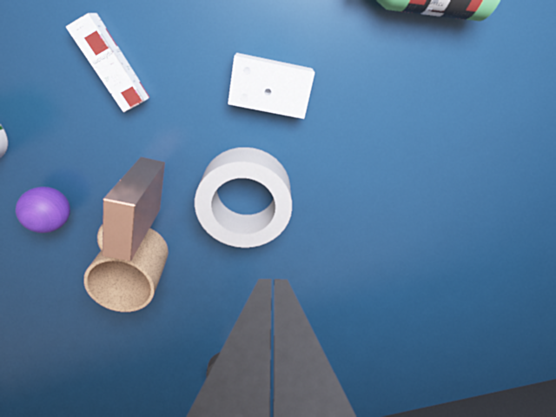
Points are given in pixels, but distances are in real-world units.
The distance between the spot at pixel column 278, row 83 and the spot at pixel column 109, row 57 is 0.175 m.
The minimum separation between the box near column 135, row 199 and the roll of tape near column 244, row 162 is 0.048 m.
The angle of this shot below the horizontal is 62 degrees.
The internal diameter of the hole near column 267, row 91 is 0.008 m.
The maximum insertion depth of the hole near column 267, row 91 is 0.013 m.
